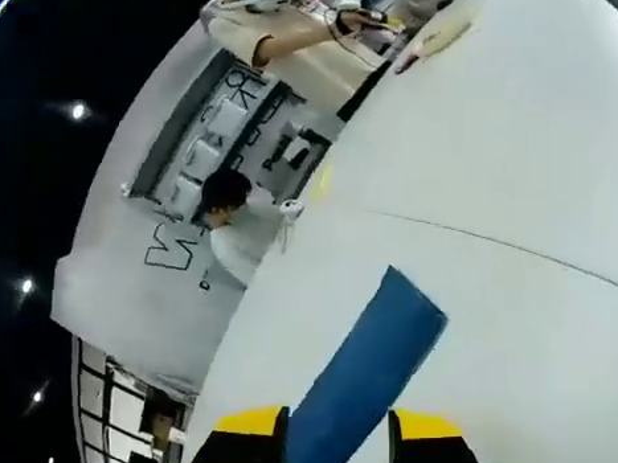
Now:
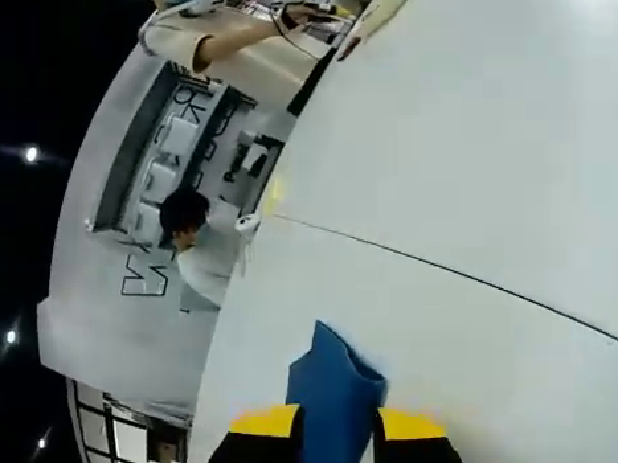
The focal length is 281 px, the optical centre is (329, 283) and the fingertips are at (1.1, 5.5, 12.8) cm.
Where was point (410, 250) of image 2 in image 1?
[459, 226]
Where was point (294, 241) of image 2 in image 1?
[338, 226]
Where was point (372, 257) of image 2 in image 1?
[419, 234]
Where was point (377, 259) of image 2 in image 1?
[425, 237]
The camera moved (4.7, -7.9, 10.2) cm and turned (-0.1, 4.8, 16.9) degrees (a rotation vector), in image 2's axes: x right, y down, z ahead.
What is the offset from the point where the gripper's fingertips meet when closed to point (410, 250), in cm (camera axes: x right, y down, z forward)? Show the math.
In image 1: (459, 226)
Lens distortion: too large to triangulate
Estimated depth ≈ 15.0 cm
Right of the camera ≈ 4.5 cm
Down from the camera ≈ -1.8 cm
From the fingertips = (right, down, depth) - fingertips = (4.5, -1.8, 15.0) - (1.1, 5.5, 12.8) = (3.4, -7.3, 2.2) cm
Is that point where the fingertips would close? no
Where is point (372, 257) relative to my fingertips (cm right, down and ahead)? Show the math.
In image 1: (419, 234)
Lens distortion: too large to triangulate
Estimated depth ≈ 18.3 cm
Right of the camera = (x - centre x) * depth / focal length = (372 - 329) * 18.3 / 281 = 2.8 cm
Down from the camera = (y - centre y) * depth / focal length = (257 - 283) * 18.3 / 281 = -1.7 cm
From the fingertips = (right, down, depth) - fingertips = (2.8, -1.7, 18.3) - (1.1, 5.5, 12.8) = (1.7, -7.2, 5.5) cm
Is that point where the fingertips would close? no
